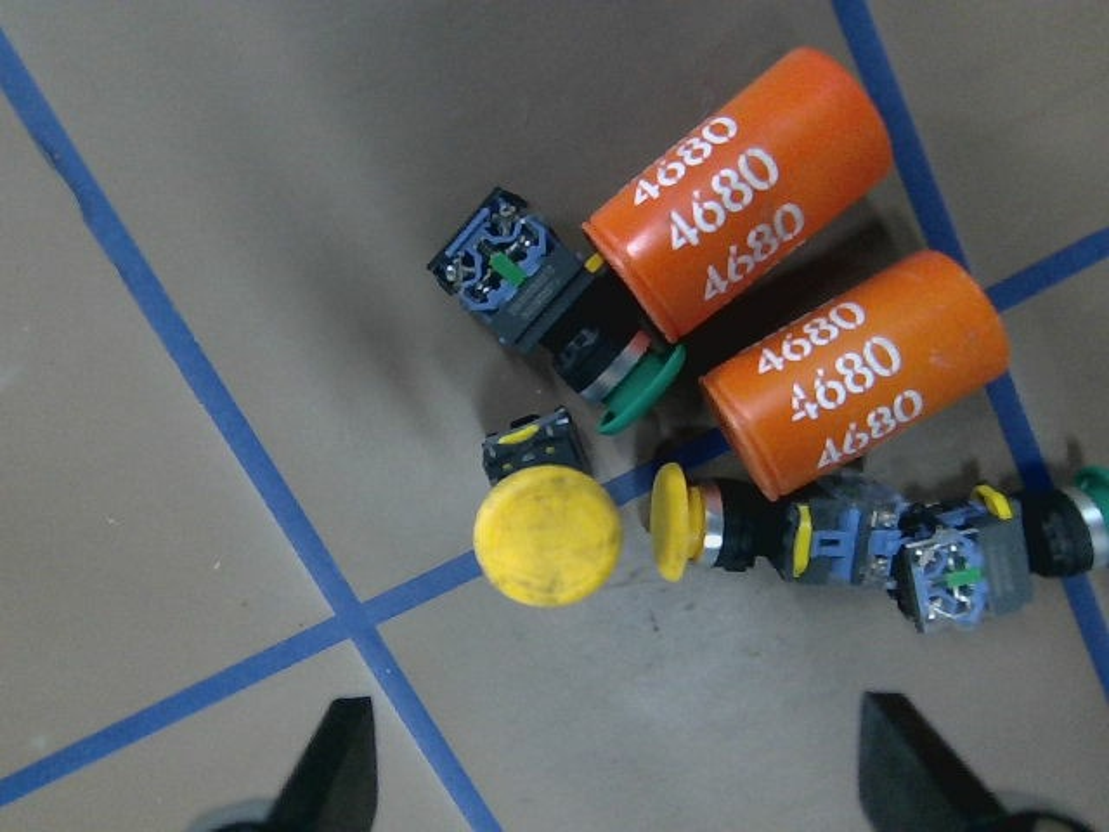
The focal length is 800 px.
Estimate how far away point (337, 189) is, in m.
0.257
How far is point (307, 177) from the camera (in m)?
0.256
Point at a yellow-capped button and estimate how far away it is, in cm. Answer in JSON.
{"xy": [548, 536], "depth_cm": 20.5}
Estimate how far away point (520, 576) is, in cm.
20.7
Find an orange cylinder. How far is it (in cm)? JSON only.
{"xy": [914, 338], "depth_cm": 22.8}
